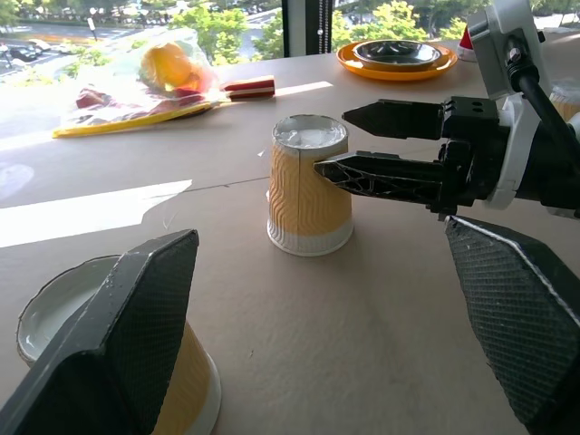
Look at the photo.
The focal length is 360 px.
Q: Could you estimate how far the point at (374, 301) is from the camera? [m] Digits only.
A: 0.238
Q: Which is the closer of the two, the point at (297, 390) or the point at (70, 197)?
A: point at (297, 390)
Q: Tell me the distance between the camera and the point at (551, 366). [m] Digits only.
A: 0.061
